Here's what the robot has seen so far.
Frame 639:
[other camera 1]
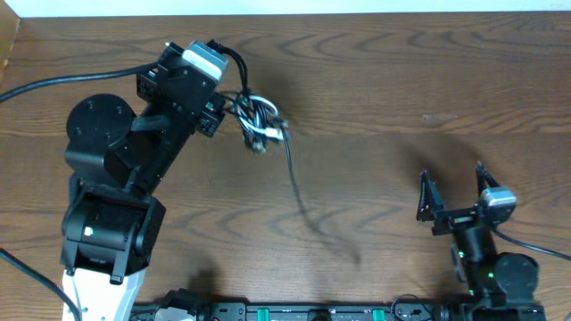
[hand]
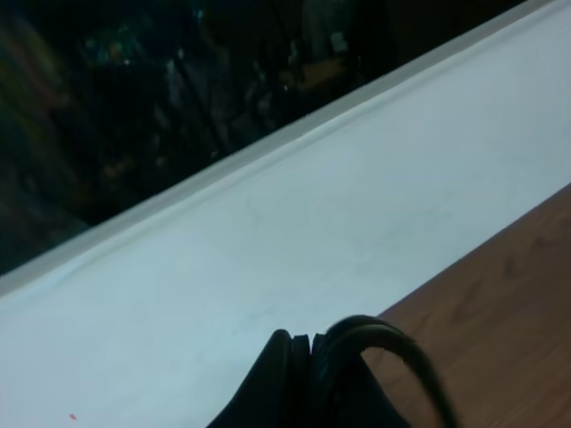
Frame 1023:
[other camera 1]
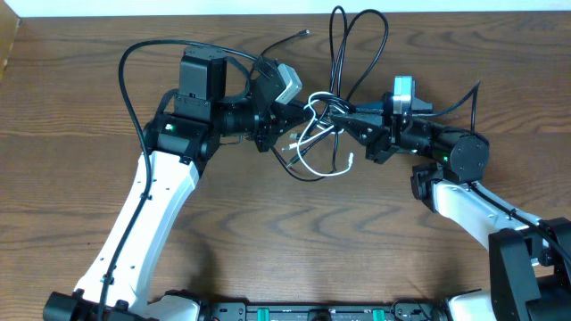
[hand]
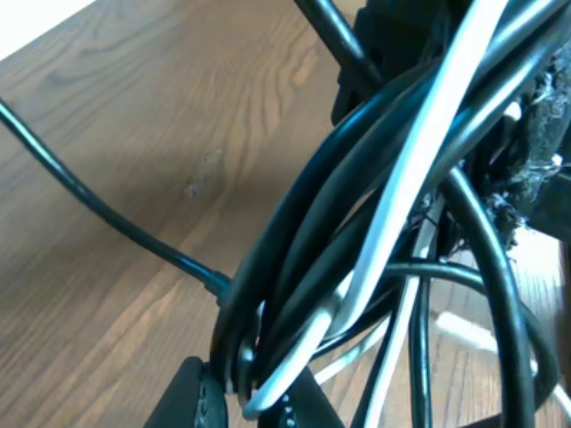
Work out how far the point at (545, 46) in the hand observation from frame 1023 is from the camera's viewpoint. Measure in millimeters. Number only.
75
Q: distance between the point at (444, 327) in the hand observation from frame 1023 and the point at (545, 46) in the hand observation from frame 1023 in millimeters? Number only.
435
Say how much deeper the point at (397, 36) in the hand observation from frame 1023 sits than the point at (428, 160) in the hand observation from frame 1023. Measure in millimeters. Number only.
85
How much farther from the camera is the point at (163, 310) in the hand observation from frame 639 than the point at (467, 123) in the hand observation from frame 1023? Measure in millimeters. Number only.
486
